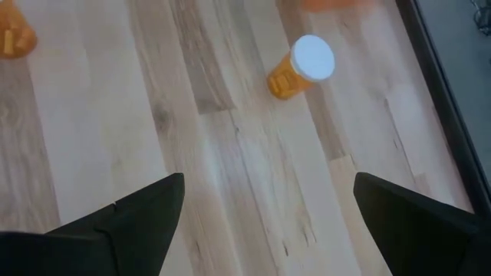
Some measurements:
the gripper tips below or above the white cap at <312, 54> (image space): below
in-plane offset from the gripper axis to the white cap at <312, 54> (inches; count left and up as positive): -2, 2
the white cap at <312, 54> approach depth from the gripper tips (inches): 6
